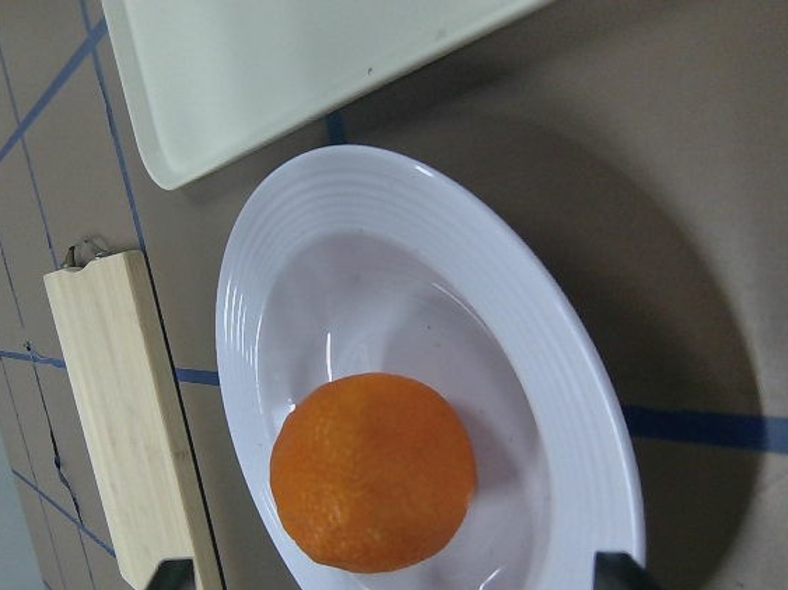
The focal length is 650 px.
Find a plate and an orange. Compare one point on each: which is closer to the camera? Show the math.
Plate: pixel (363, 264), depth ~ 24.9 cm
Orange: pixel (373, 457), depth ~ 20.9 cm
Depths: 20.9 < 24.9
Closer: orange
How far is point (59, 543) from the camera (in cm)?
101.9
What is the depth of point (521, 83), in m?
0.197
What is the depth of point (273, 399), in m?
0.317
